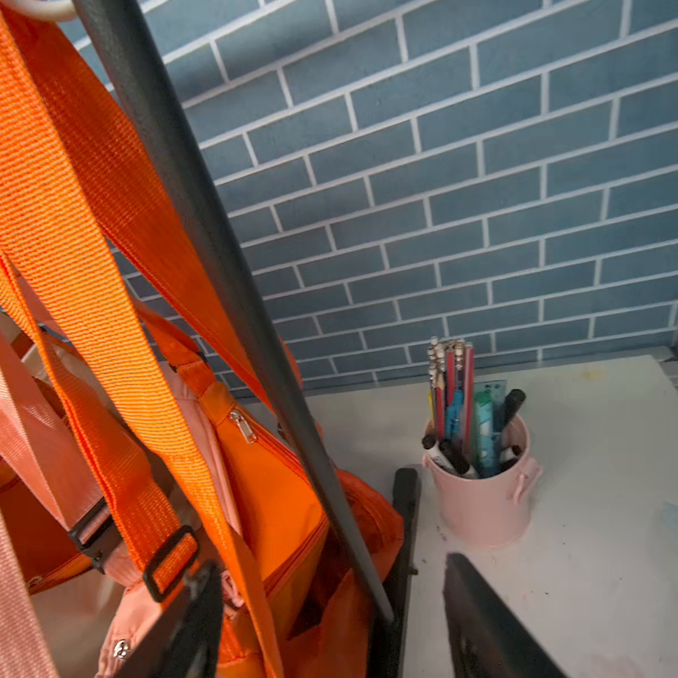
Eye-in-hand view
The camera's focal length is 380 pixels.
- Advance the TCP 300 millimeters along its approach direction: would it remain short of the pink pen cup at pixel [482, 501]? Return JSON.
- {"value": false}
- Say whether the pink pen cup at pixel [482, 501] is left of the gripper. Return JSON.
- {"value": false}
